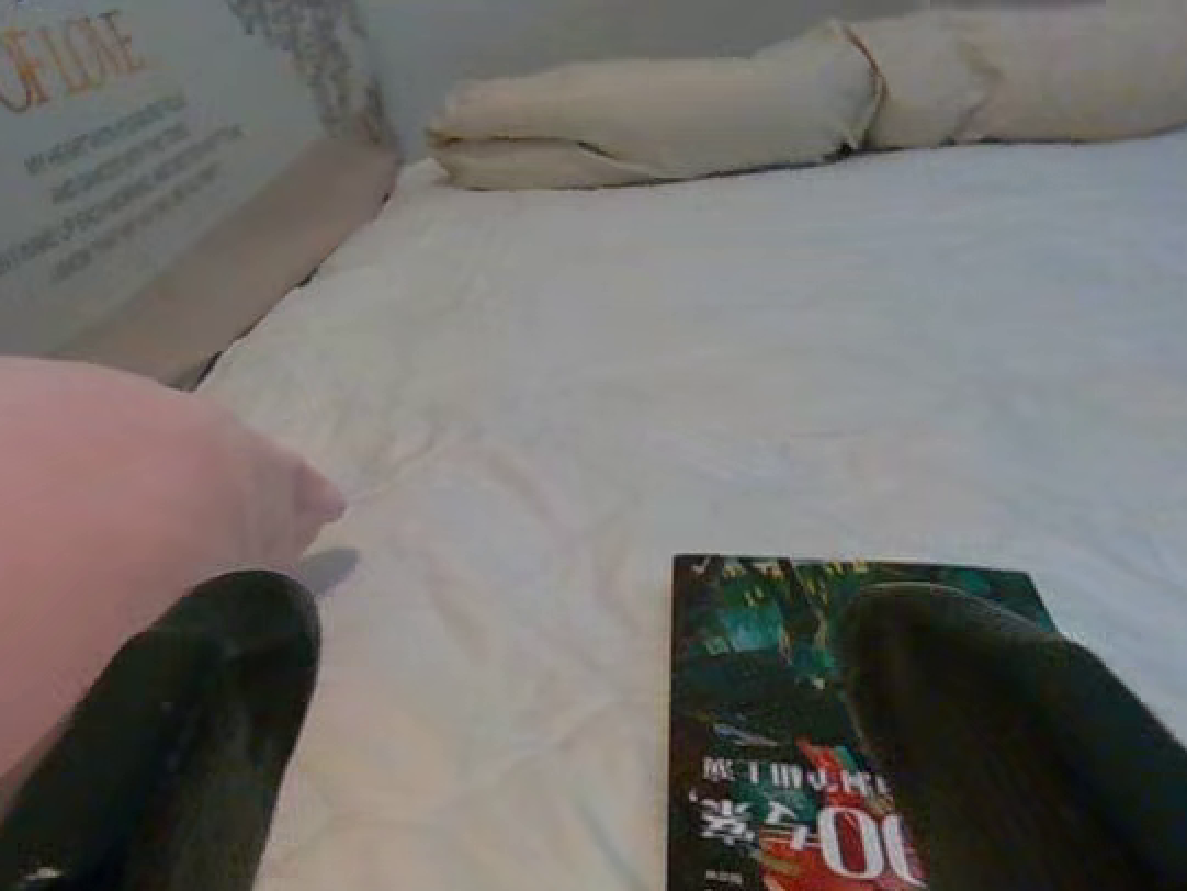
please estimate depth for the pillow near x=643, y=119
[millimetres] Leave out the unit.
997
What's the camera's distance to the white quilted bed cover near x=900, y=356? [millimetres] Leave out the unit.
589
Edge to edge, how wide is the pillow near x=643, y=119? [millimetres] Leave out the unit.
139
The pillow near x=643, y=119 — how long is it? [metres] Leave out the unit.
0.516
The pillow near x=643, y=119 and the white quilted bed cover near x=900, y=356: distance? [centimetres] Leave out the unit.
54.2
